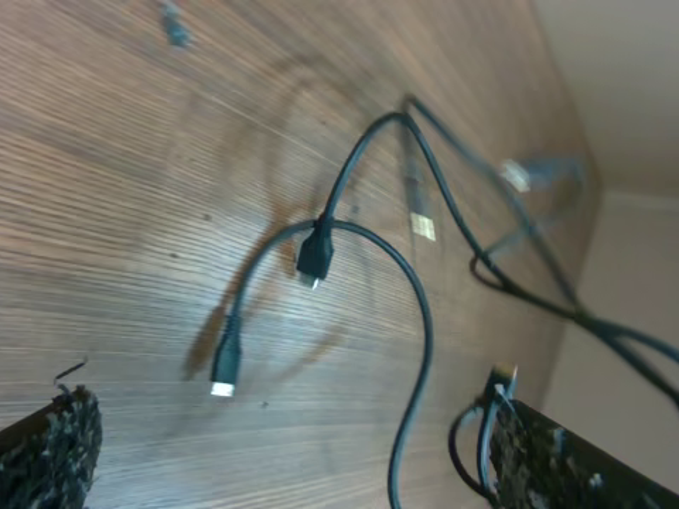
Query: Depth order question: does the spot at pixel (125, 226) come after the spot at pixel (518, 72) going away from the camera?
Result: nope
Query: From the camera's point of view, which is nearer: the spot at pixel (270, 197) or the spot at pixel (446, 284)?
Result: That would be the spot at pixel (270, 197).
Query: So how far away from us is the spot at pixel (487, 40) in this picture? I need it in centimeters.
Result: About 45.1 centimetres from the camera.
Query: Tell me by how much the spot at pixel (608, 132) is farther from the camera than the spot at pixel (200, 467). I need it in centimeters.
Result: 48.0 centimetres, approximately.
Query: Tell me the distance between the spot at pixel (270, 197) and the spot at pixel (518, 72). I need it in centimeters.
Result: About 38.2 centimetres.
Query: I'd like to know the distance between the spot at pixel (125, 226) and the spot at pixel (608, 132). I need it in centimeters.
Result: About 77.7 centimetres.
